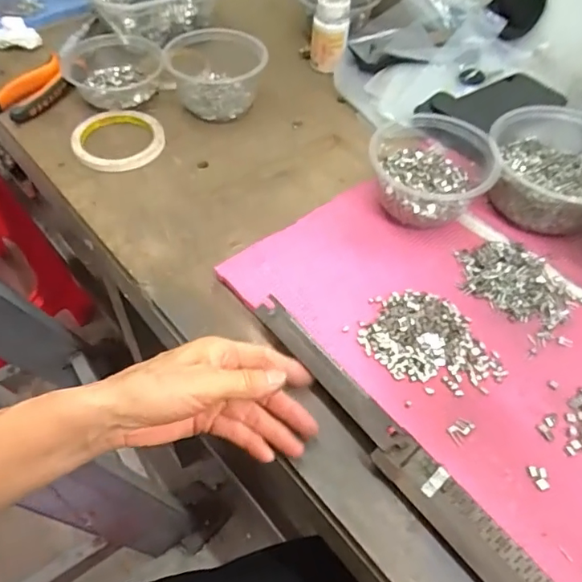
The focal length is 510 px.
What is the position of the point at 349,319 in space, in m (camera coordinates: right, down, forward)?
(0.048, 0.023, 0.424)

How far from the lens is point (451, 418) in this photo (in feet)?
1.239

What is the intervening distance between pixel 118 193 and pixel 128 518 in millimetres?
514

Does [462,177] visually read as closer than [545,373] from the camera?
No

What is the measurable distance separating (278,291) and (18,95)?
411 mm

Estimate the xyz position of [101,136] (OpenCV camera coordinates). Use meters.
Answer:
(-0.210, -0.171, 0.561)

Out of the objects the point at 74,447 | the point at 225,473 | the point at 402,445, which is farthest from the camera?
the point at 225,473

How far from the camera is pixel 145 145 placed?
54.2 centimetres

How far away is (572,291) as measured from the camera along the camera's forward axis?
453mm

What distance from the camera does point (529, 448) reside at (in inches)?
14.44

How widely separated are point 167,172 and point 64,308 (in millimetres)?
739

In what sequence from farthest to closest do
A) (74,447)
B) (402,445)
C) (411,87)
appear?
(411,87) → (402,445) → (74,447)

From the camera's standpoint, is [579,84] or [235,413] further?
[579,84]

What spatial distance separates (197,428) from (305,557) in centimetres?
26.1

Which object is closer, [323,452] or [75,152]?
[323,452]

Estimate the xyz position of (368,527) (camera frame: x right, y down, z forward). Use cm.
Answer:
(5.2, 15.9, 34.3)

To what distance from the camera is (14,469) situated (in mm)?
310

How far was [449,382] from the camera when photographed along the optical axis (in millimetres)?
394

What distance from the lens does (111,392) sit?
0.311 metres

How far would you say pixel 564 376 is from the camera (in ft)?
1.320

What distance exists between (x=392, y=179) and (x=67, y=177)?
337mm

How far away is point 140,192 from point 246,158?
0.394 feet

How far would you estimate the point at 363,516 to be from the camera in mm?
348
